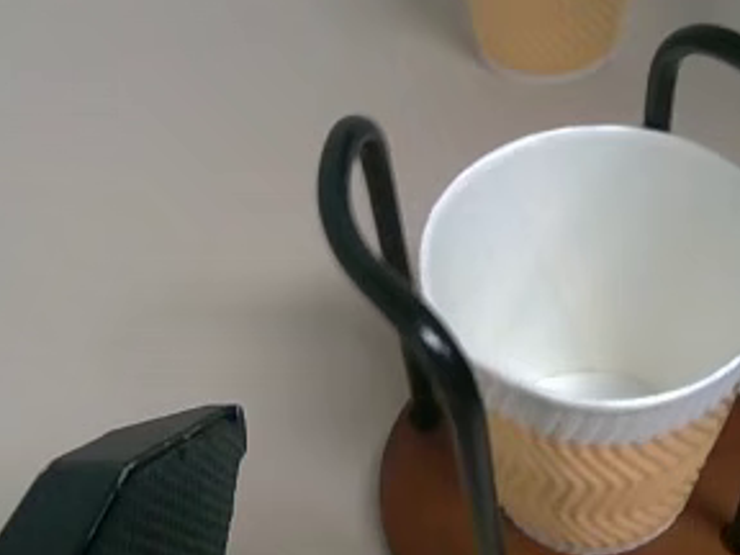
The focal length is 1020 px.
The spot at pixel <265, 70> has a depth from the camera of 40.1 centimeters.
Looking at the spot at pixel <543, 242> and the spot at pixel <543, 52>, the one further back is the spot at pixel <543, 52>.
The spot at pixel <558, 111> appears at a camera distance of 36.5 centimeters.
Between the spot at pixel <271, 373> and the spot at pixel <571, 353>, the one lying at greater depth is the spot at pixel <271, 373>.
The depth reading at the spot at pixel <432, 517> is 26.4 centimeters.
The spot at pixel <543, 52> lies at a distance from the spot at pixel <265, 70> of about 10.8 centimeters.
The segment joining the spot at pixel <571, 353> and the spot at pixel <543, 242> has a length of 4.4 centimeters.
